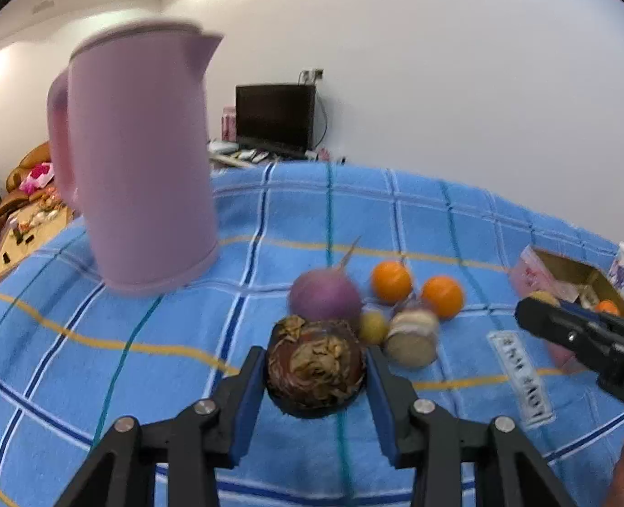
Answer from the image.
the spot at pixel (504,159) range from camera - 1.05m
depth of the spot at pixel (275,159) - 1.74m
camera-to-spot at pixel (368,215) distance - 0.32m
